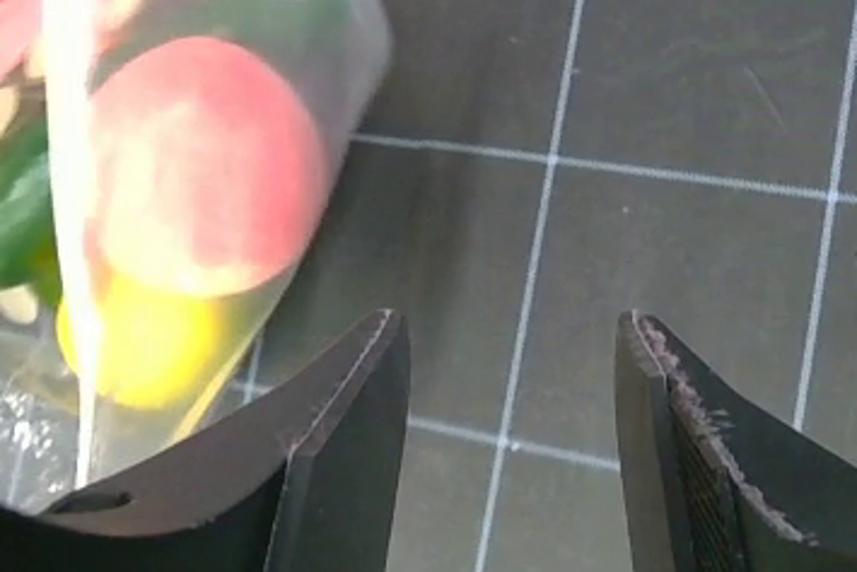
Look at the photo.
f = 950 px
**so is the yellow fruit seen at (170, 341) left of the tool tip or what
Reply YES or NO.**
YES

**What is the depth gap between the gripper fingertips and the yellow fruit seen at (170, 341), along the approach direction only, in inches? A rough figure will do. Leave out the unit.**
3

